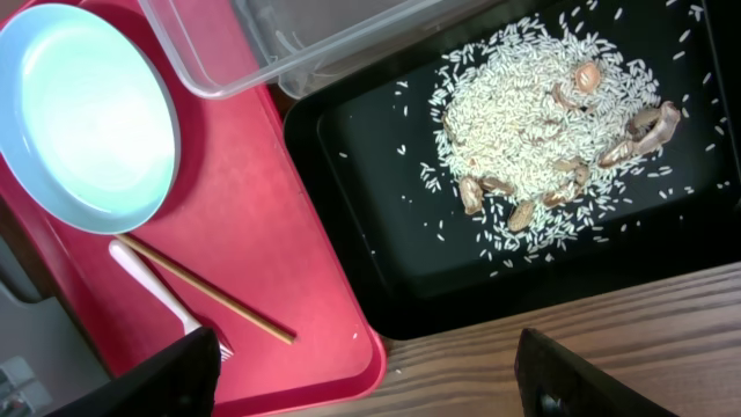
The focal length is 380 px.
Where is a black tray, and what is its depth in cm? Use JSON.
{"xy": [428, 293], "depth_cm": 30.2}
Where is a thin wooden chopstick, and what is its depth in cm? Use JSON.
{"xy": [124, 238], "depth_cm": 34.7}
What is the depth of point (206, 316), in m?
0.361
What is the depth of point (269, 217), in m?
0.314
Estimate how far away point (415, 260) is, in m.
0.296
